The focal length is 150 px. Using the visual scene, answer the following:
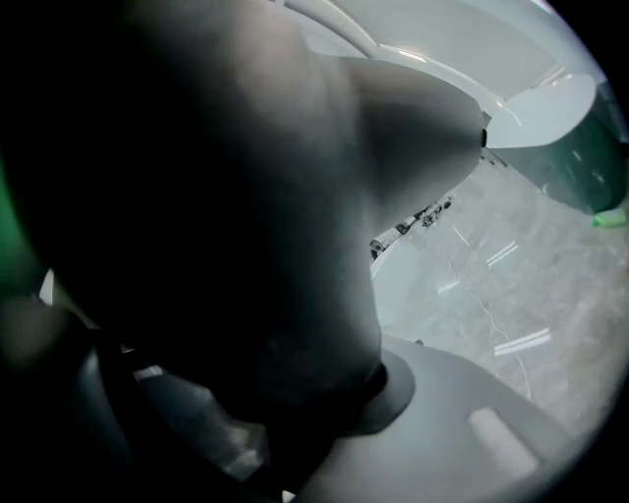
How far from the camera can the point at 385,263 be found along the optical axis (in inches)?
82.04

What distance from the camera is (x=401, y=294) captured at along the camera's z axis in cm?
185.5

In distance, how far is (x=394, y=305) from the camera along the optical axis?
1.74m

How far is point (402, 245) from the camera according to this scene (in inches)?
96.99

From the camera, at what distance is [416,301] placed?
1.56 m

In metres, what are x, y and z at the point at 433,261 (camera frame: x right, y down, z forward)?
(1.748, 0.156, 1.855)

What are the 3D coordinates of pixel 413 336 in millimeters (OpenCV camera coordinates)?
(910, 796, 1127)

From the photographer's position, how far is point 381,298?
1746 mm

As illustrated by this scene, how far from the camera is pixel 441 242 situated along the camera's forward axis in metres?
2.03

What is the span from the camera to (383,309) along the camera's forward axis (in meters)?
1.67

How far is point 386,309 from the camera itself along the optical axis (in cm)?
167.9
